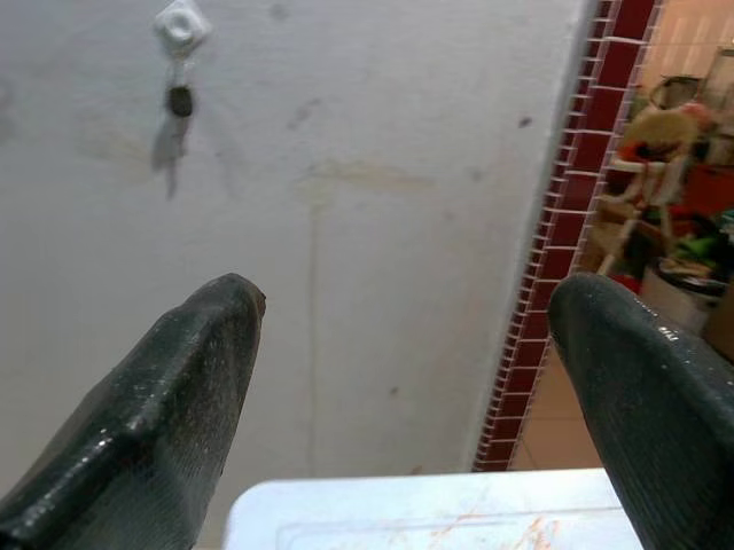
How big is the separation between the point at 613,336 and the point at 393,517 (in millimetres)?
240

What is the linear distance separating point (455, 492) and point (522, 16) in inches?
20.34

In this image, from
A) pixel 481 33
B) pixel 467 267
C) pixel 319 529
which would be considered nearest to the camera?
pixel 319 529

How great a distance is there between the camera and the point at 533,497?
0.295 meters

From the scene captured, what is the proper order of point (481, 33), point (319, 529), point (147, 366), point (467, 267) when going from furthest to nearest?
point (467, 267) → point (481, 33) → point (319, 529) → point (147, 366)

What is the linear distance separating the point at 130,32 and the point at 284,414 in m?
0.578

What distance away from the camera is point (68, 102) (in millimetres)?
535

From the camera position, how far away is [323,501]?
28.1 centimetres

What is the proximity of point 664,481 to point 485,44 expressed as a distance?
576 millimetres

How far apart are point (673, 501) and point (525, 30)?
59.3 cm

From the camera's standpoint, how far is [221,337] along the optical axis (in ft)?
0.252

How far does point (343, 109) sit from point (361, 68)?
0.170ft

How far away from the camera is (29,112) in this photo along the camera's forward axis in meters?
0.537

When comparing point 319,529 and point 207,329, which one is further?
point 319,529

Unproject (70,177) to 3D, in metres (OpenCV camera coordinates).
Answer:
(-0.365, -0.113, 0.571)

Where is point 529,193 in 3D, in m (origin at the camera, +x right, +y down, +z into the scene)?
(0.224, -0.104, 0.637)

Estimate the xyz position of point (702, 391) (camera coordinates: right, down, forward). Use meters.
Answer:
(0.045, 0.016, 0.062)

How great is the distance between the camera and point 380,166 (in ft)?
1.981

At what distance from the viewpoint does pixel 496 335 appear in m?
0.739

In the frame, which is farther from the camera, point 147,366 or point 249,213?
point 249,213

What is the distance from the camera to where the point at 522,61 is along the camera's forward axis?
56.1 centimetres

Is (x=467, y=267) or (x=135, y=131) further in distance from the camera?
(x=467, y=267)

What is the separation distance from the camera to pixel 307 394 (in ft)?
2.481
